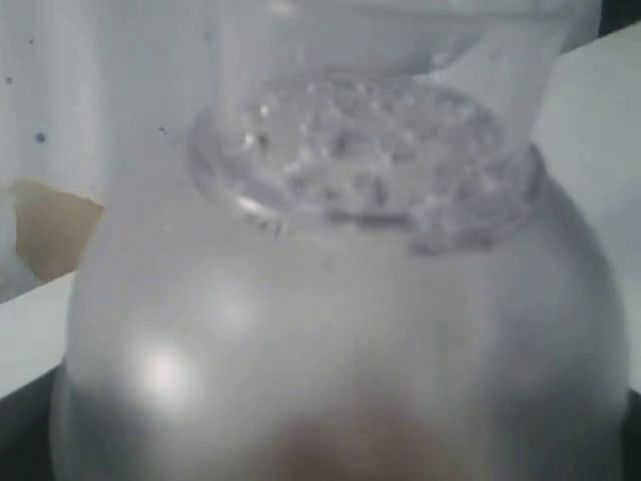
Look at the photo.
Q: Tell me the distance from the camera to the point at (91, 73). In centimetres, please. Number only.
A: 49.5
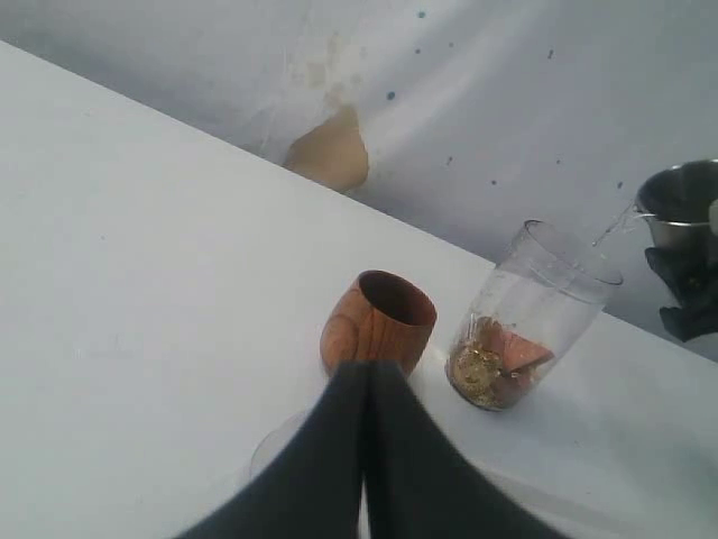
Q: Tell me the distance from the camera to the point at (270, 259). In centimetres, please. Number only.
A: 52.4
